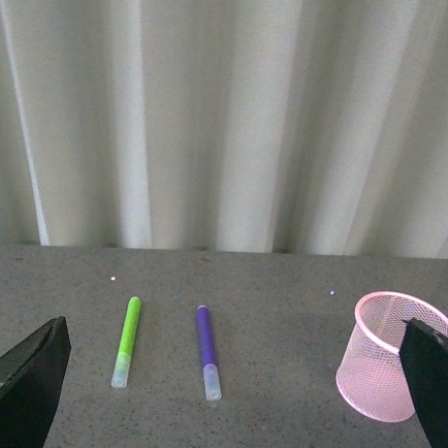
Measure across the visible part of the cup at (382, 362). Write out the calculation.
Actual size ≈ 12.6 cm
Endpoints: (354, 408), (421, 300)
Size in pixels = √((421 − 354)² + (408 − 300)²) = 127 px
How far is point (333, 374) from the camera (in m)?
0.449
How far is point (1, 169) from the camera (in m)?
0.612
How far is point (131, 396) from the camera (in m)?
0.413
